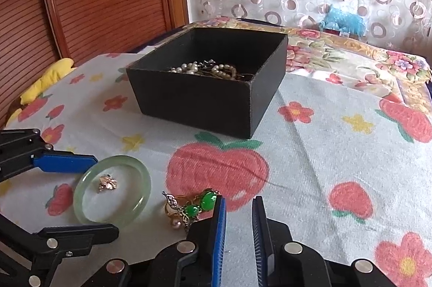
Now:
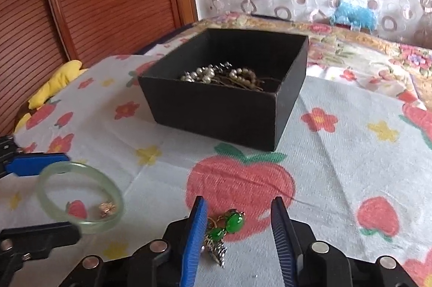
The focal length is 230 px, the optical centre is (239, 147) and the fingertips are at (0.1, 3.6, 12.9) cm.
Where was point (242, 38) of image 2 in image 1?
[225, 36]
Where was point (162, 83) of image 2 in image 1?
[148, 75]
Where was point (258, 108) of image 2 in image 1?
[234, 96]
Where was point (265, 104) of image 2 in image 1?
[240, 92]
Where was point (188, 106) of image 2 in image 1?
[171, 96]
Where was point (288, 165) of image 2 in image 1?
[263, 151]
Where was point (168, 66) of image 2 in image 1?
[155, 62]
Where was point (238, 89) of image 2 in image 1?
[216, 79]
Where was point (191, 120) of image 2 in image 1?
[174, 110]
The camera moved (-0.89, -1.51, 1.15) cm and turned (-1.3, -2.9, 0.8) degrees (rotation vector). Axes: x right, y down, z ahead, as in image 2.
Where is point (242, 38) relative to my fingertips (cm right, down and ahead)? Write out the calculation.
In image 1: (225, 36)
Lens distortion: too large to triangulate
Depth ~ 24.6 cm
Right of the camera ~ 0.4 cm
Down from the camera ~ -12.7 cm
From the fingertips = (right, down, depth) - fingertips = (0.4, -12.7, 24.6) - (0.1, 3.6, 12.9) = (0.3, -16.3, 11.7) cm
If I closed now, would that point be between the fingertips? no
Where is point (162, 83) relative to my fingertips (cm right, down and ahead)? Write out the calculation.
In image 1: (148, 75)
Lens distortion: too large to triangulate
Depth ~ 17.6 cm
Right of the camera ~ -6.3 cm
Down from the camera ~ -5.3 cm
From the fingertips = (right, down, depth) - fingertips = (-6.3, -5.3, 17.6) - (0.1, 3.6, 12.9) = (-6.4, -8.9, 4.7) cm
If I closed now, would that point be between the fingertips? no
